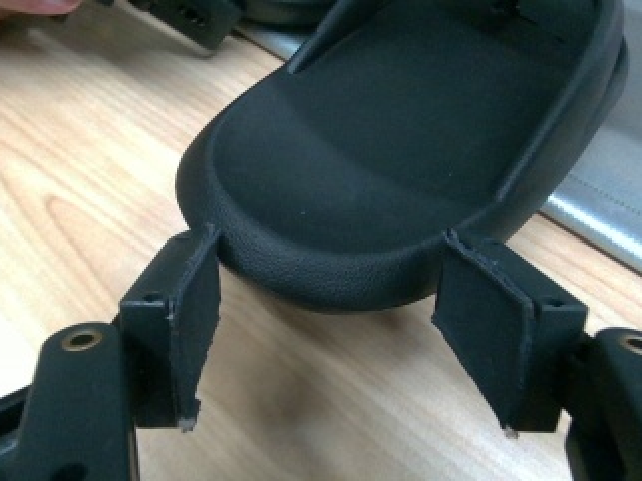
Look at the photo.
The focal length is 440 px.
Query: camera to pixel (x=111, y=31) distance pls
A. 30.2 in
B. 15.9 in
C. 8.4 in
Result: C
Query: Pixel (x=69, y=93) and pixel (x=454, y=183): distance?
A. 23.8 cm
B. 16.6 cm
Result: B
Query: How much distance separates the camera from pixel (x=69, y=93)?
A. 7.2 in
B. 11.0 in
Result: A
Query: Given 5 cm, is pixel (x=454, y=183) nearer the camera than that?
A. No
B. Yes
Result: A
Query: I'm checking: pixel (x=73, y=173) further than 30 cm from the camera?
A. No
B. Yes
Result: A
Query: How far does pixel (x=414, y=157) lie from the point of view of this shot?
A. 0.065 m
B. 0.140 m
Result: B
